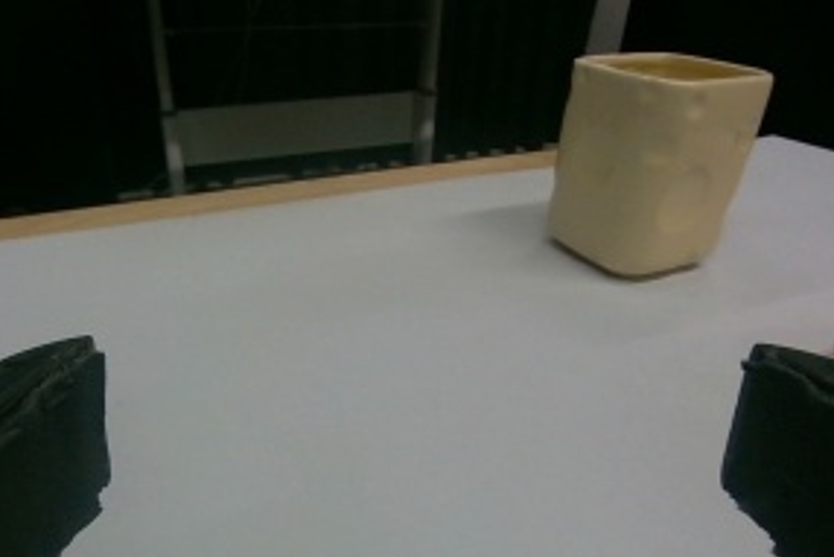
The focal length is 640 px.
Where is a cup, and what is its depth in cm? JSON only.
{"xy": [663, 118], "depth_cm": 31.7}
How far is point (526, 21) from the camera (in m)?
1.919
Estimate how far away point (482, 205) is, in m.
0.471
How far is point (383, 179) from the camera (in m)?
0.574
